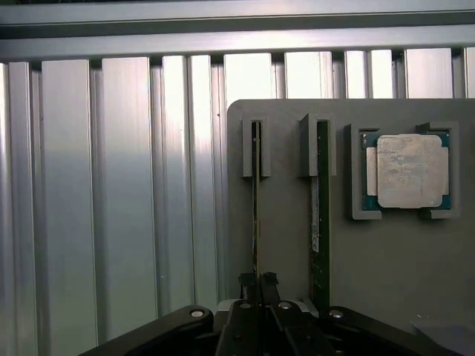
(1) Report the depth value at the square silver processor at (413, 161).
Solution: It's 16.8 cm away.
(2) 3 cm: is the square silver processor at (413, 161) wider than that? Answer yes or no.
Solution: yes
